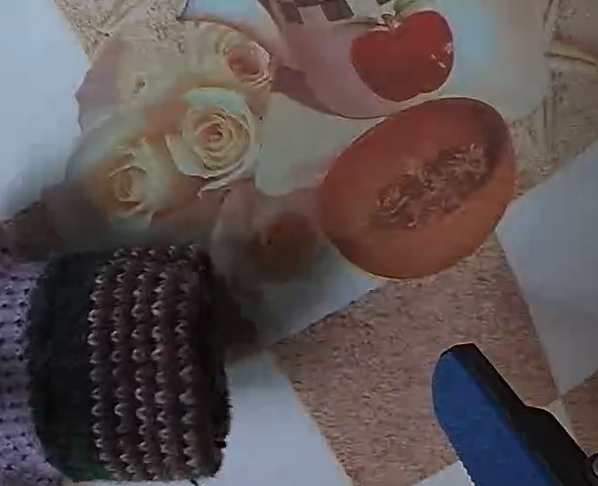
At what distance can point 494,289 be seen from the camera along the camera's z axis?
0.146 m

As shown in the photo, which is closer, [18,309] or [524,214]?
[18,309]

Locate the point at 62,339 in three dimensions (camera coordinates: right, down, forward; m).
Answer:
(-0.044, 0.019, 0.099)

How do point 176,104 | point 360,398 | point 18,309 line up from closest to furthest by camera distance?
point 18,309 < point 176,104 < point 360,398

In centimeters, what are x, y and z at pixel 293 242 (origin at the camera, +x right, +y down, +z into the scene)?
(-0.1, 0.0, 13.9)

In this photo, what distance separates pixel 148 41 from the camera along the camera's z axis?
0.407ft

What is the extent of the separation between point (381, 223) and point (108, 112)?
72 millimetres

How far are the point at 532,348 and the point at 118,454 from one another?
11.4 cm

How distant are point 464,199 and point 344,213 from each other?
3.2cm

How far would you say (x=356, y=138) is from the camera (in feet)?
0.441

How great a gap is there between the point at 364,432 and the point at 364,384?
0.60 inches

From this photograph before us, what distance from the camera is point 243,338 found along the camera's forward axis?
0.472 ft

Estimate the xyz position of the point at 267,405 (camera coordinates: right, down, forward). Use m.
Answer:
(-0.007, 0.044, 0.148)

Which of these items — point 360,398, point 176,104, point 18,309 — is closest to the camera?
point 18,309

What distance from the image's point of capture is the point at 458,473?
0.158 meters

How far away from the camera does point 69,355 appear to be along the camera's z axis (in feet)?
0.322

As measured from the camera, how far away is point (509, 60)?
0.133m

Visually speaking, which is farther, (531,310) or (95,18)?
(531,310)

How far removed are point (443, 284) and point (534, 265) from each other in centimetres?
2.7

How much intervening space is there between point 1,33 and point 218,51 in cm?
5.6

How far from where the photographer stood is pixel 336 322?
145 mm

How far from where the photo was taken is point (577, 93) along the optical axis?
13.6 cm
